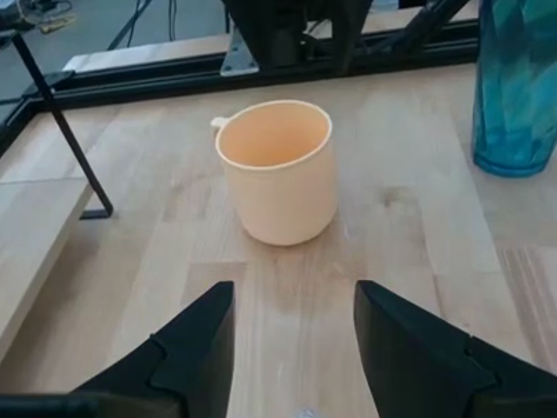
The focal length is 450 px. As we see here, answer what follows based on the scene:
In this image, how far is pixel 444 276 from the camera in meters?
0.320

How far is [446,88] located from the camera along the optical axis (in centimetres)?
49.4

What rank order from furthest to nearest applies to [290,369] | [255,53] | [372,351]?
1. [290,369]
2. [255,53]
3. [372,351]

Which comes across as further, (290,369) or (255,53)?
(290,369)

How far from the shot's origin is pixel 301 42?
0.541 m

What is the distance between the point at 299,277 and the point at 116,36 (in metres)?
3.404

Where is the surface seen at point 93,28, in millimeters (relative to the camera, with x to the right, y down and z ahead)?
(-1451, -1409, 3454)

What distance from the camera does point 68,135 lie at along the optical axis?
37.1 centimetres

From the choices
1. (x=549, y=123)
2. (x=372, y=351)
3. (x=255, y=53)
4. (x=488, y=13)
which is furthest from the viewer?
(x=549, y=123)

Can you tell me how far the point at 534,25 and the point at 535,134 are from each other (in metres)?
0.089

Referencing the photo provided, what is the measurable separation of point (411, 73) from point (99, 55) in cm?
50.0

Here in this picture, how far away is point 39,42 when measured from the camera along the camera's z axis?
3461 millimetres

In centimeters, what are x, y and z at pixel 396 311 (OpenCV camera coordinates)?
(2.3, 2.0, 8.8)

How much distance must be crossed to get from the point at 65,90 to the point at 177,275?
0.428m

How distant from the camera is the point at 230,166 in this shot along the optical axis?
12.14 inches

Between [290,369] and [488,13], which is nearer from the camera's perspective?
[290,369]

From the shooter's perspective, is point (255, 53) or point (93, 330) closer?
point (255, 53)

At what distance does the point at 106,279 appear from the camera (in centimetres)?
36.9

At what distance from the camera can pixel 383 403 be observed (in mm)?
88

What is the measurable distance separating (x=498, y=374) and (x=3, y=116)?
672 mm

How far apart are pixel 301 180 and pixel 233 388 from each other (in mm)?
145

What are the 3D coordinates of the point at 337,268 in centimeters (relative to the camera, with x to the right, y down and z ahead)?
(4.4, 4.5, 34.1)

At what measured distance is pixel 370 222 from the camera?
1.211ft
